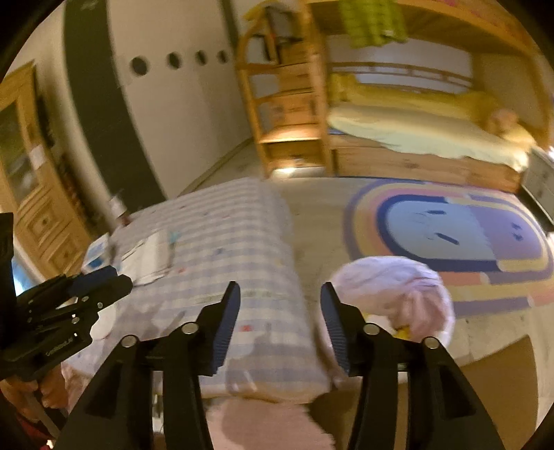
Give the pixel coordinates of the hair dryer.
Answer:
This photo doesn't show any hair dryer.
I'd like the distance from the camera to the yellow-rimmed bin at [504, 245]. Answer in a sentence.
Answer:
There isn't a yellow-rimmed bin in this view.
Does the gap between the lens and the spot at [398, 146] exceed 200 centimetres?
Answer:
no
